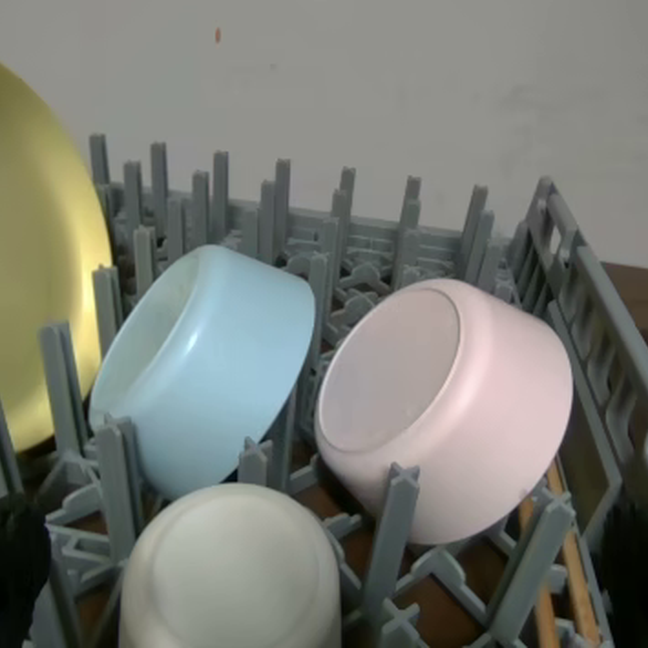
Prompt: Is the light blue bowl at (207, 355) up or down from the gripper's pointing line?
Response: down

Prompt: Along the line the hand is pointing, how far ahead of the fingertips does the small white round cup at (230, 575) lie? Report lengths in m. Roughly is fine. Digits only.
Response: 0.04

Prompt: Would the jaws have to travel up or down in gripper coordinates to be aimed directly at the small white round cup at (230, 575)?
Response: down

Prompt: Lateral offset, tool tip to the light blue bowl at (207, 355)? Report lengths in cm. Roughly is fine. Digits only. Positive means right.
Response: -4

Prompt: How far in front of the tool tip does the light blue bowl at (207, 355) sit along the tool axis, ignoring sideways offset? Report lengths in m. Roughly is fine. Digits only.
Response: 0.12

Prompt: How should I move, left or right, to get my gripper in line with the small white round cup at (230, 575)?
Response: left

